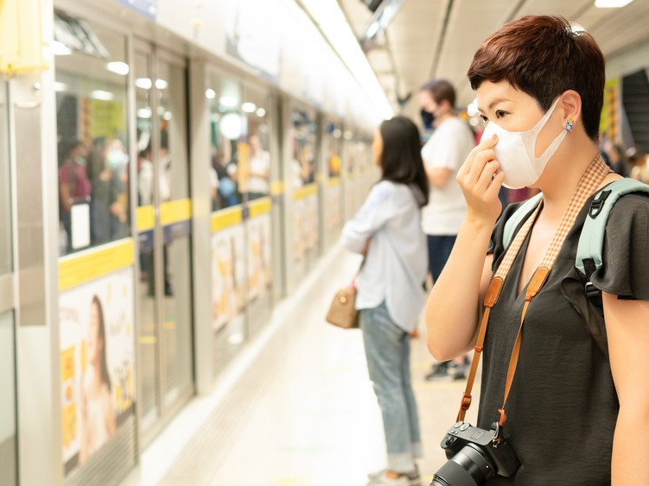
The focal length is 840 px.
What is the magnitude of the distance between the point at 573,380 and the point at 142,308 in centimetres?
376

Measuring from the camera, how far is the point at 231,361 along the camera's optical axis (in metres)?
5.92

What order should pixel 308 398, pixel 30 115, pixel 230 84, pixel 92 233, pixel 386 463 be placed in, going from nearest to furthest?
pixel 30 115, pixel 92 233, pixel 386 463, pixel 308 398, pixel 230 84

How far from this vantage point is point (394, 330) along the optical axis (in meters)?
3.54

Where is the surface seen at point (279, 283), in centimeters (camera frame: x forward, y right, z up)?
(893, -48, -43)

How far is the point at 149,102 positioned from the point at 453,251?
3307 mm

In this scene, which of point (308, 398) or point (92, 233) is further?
point (308, 398)

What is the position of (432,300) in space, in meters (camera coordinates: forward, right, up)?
(1.49, 0.19, -0.10)

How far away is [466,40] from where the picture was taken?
34.3ft

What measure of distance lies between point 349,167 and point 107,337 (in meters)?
14.2

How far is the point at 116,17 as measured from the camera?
356 cm

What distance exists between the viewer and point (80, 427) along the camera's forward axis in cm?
319

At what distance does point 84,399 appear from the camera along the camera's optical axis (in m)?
3.21

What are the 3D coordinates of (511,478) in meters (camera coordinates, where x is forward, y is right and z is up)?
(1.34, 0.30, -0.38)

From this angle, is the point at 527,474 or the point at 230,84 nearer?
the point at 527,474

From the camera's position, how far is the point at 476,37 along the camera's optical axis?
10.2m

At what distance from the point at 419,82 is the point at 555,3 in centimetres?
926

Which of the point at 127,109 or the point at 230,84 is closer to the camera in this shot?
the point at 127,109

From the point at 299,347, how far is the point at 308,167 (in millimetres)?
4370

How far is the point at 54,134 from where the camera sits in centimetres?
270

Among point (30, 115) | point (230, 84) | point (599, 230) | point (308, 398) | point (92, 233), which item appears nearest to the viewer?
point (599, 230)

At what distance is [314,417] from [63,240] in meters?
2.24

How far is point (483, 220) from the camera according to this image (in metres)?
1.40
